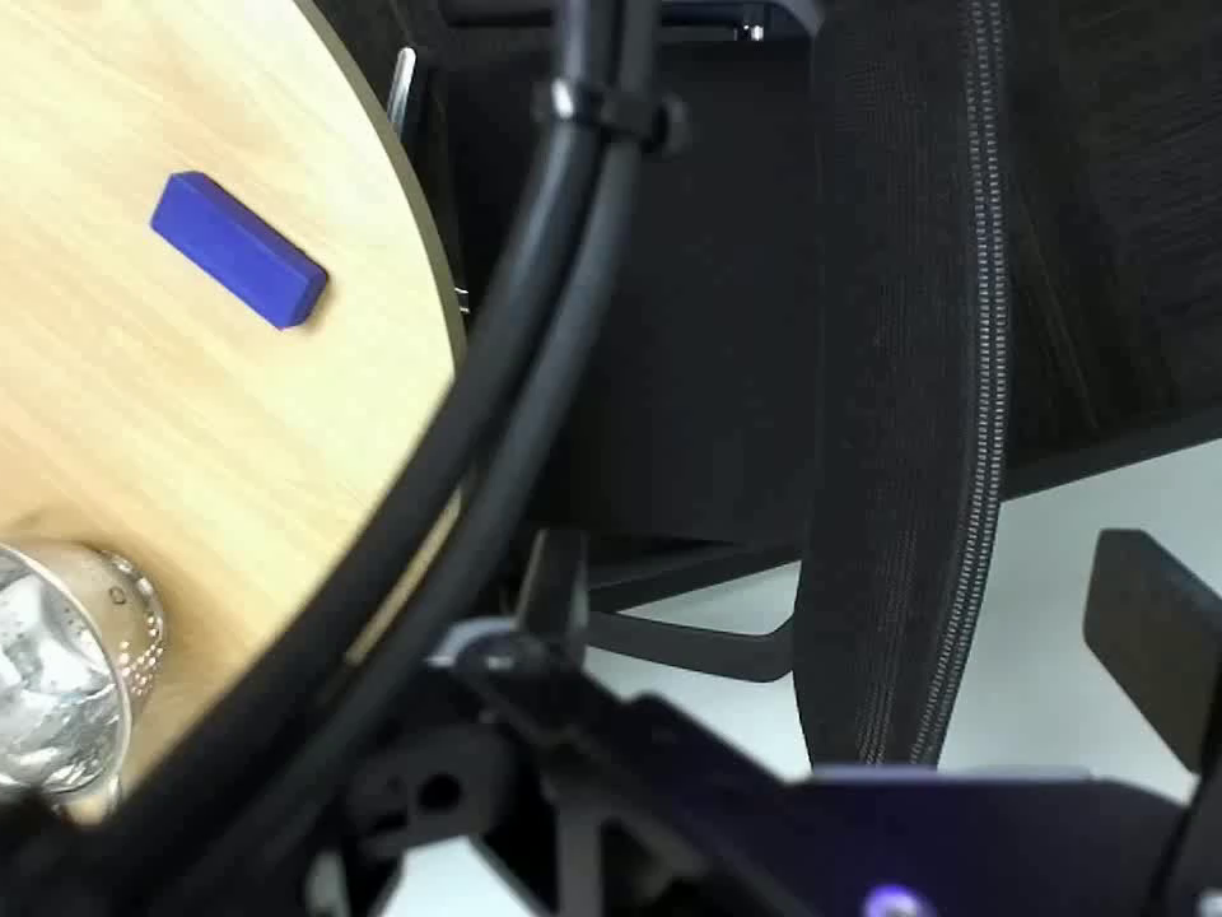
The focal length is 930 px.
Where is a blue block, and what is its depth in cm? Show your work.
Location: (238, 248)
Opposite edges: (214, 279), (262, 219)
Apparent size = √((262 - 214)² + (279 - 219)²) = 77 px
Physical size ≈ 5.6 cm
Depth = focal length · physical size / apparent size = 930 · 5.6 / 77 = 67.6 cm
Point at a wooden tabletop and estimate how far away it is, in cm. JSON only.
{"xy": [218, 419], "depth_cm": 75.3}
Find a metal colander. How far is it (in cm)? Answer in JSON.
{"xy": [15, 657], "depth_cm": 81.8}
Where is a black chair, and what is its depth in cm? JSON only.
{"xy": [740, 319], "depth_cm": 88.6}
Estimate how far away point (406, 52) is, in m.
1.339
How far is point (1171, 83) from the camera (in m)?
1.167
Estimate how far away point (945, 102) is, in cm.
37.3
